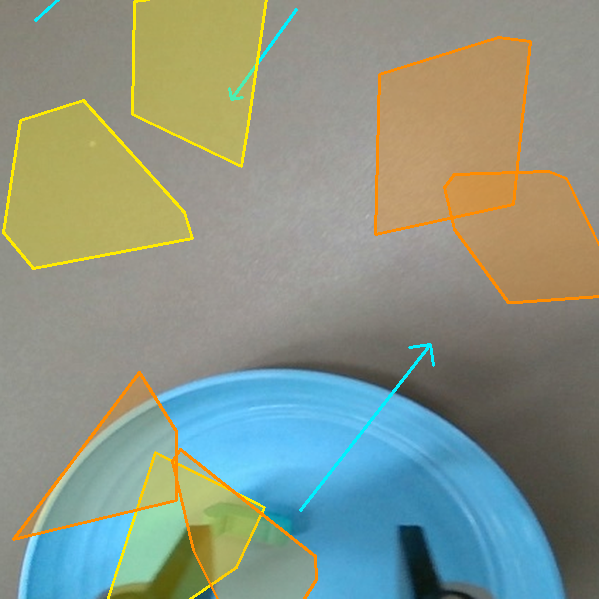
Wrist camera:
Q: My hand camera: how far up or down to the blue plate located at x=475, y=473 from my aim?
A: up by 0.6 inches
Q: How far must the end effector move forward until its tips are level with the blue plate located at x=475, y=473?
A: 0.9 inches
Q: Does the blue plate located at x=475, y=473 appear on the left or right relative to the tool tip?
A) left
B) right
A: B) right
